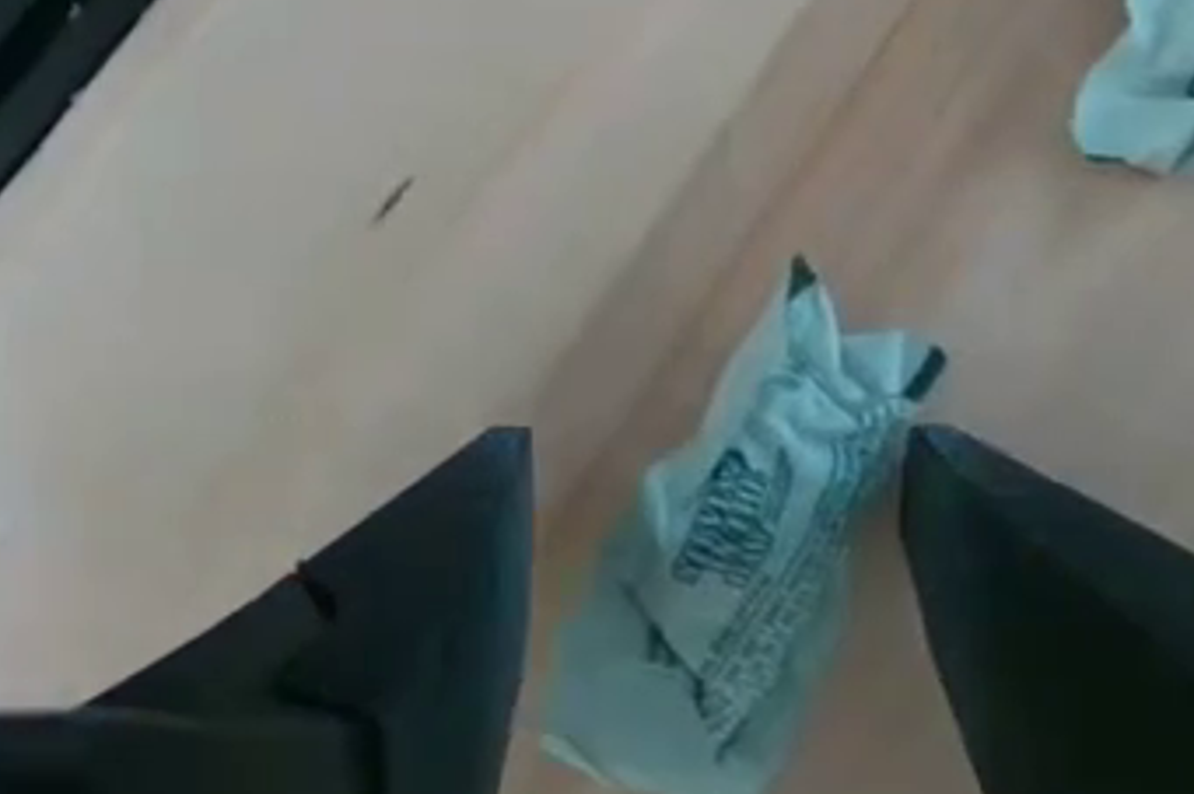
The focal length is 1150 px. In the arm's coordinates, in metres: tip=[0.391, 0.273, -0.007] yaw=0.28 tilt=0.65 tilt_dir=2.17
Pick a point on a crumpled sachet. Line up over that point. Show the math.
Crumpled sachet: pixel (747, 543)
Where the gripper would land: (747, 486)
Gap right in the image ~ 0.001 m
Gap up in the image ~ -0.007 m
Image right, in the arm's axes = (cos(yaw), sin(yaw)) = (cos(0.28), sin(0.28)) = (0.961, 0.276)
Image up, in the arm's axes = (-sin(yaw), cos(yaw)) = (-0.276, 0.961)
Move = gap right * image right + gap up * image up = 0.001 * (0.961, 0.276) + (-0.007) * (-0.276, 0.961) = (0.003, -0.006) m
Target = tip + move = (0.391, 0.273) + (0.003, -0.006) = (0.394, 0.267) m
Length of the move = sqrt(0.003**2 + (-0.006)**2) = 0.007 m
Lined up before the move (within 0.02 m)? 0.007 < 0.02, so yes
